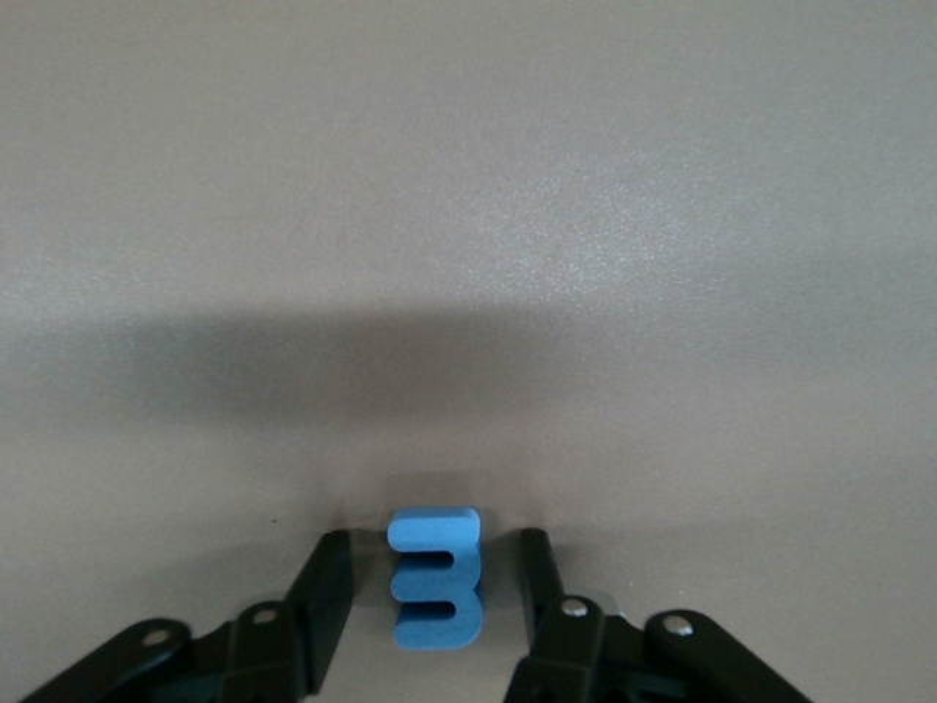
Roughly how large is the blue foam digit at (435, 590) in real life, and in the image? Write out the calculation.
Physical size ≈ 3.7 cm
Opposite edges: (433, 509), (438, 649)
Size in the image = √((438 - 433)² + (649 - 509)²) = 140 px
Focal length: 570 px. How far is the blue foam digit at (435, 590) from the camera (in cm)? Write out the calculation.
Distance from the camera = focal length × physical size / size in the image = 570 × 3.7 / 140 = 15.1 cm
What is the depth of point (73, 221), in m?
0.145
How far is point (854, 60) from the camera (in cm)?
14.1
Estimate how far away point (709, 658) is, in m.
0.097
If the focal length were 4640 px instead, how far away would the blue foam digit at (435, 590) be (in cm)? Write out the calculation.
Distance from the camera = focal length × physical size / size in the image = 4640 × 3.7 / 140 = 122.6 cm
